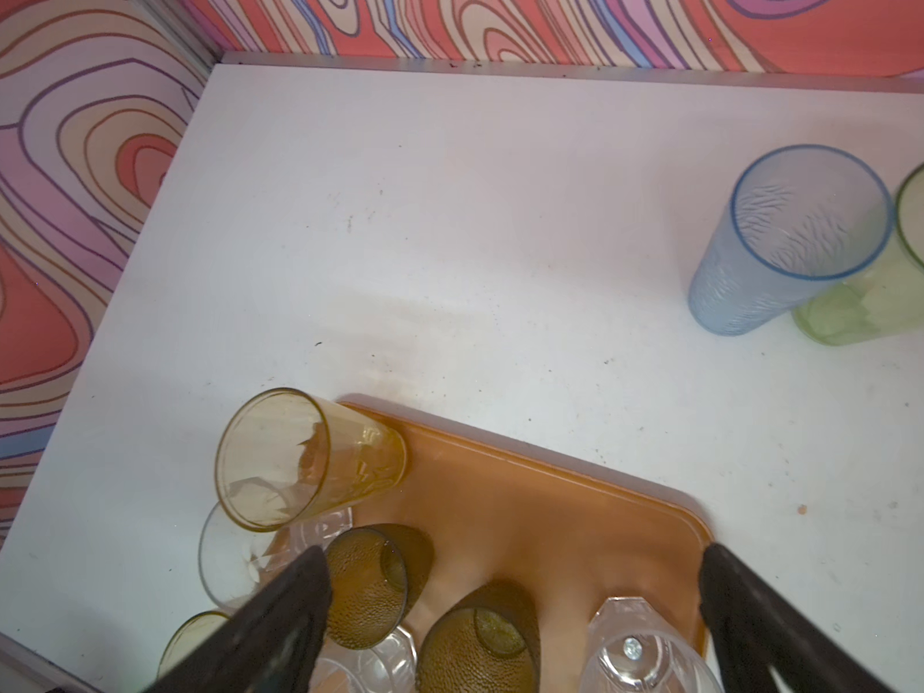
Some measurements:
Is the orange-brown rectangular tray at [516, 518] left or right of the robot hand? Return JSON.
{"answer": "right"}

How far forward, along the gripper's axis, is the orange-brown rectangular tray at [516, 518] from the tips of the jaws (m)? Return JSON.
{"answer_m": 0.179}

